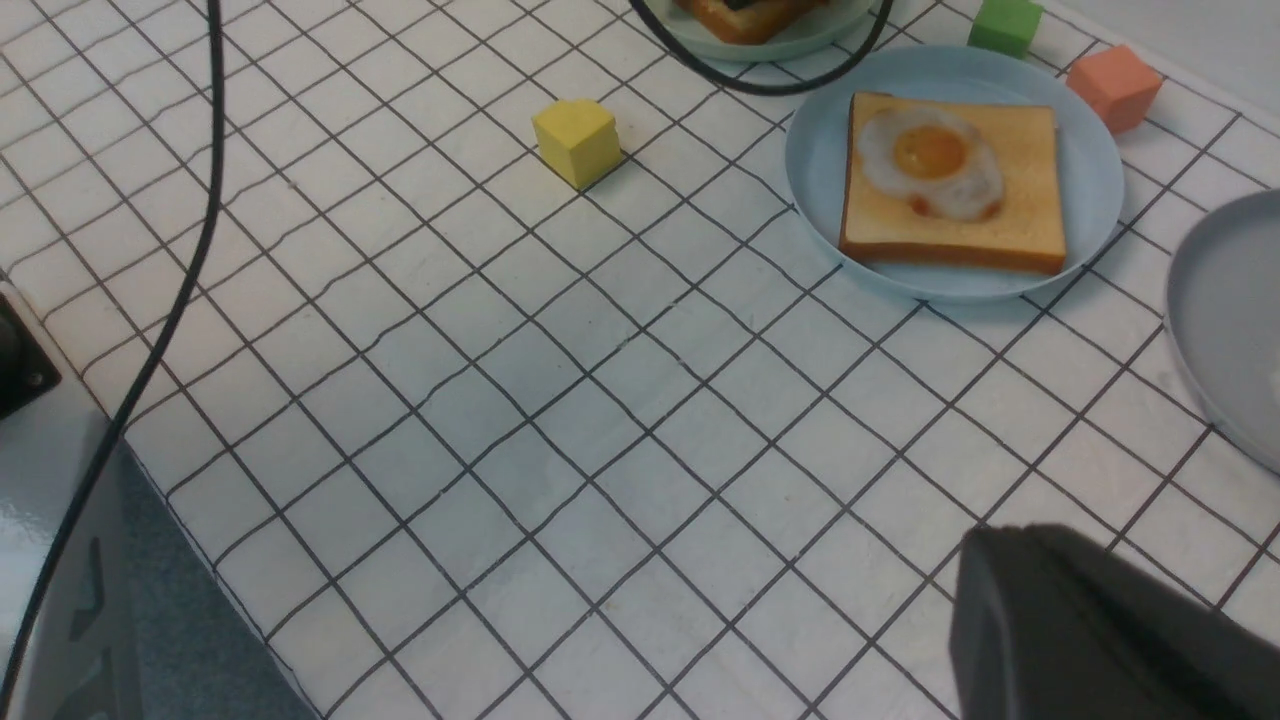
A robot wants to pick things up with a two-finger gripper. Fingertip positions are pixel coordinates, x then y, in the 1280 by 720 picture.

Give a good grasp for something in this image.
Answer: [[533, 177], [621, 124]]

